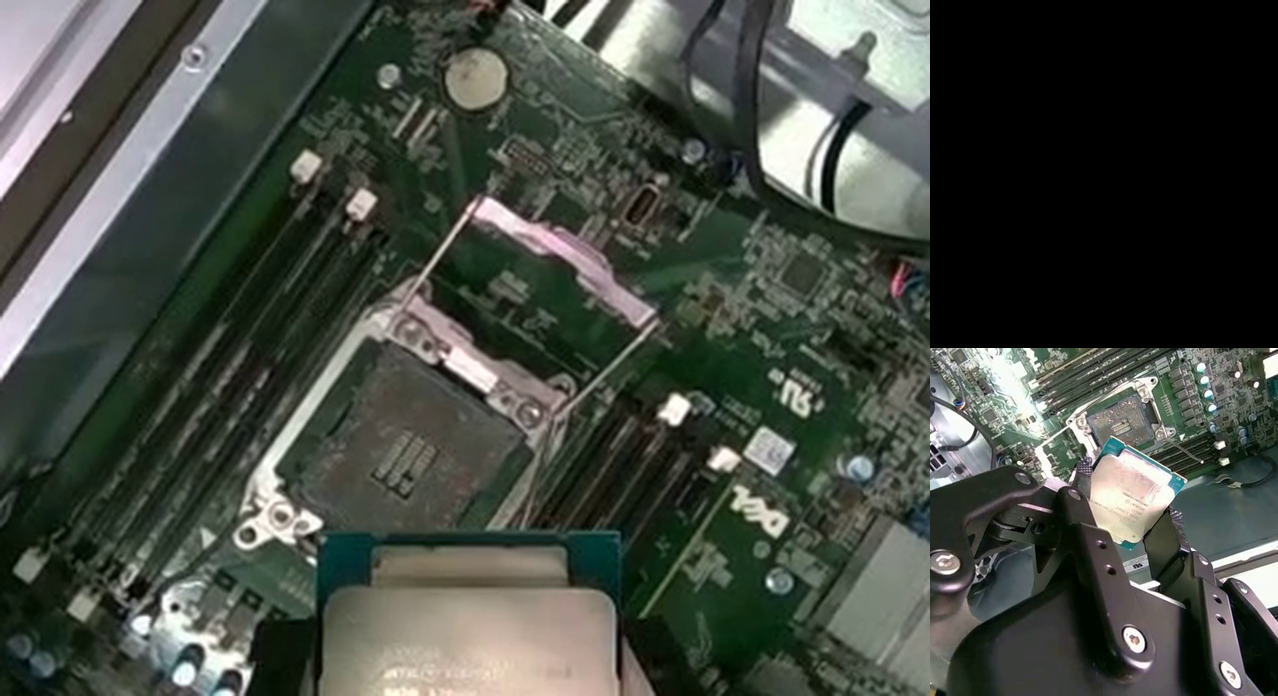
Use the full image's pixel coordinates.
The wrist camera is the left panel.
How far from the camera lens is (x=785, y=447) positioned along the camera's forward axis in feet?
1.15

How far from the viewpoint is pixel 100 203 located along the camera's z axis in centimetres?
18.4

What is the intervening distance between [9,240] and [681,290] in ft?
0.72

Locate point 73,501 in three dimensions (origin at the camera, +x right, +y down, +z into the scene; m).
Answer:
(-0.123, 0.048, 0.332)

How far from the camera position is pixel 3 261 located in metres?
0.18

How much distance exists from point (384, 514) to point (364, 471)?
0.01m

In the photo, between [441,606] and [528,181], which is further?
[528,181]

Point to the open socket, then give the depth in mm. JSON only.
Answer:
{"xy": [419, 452], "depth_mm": 339}

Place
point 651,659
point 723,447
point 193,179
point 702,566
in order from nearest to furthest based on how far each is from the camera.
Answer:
1. point 651,659
2. point 193,179
3. point 723,447
4. point 702,566

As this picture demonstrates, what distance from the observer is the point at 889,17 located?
0.26 metres

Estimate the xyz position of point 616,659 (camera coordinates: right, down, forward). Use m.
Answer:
(0.022, 0.044, 0.157)

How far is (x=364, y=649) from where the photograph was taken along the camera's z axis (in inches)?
6.08

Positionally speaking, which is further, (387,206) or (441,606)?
(387,206)

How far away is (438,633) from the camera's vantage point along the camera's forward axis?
0.15 m

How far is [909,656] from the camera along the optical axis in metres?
0.35

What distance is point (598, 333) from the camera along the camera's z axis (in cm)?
34.4

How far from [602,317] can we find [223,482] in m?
0.13

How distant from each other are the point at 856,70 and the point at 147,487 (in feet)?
0.78
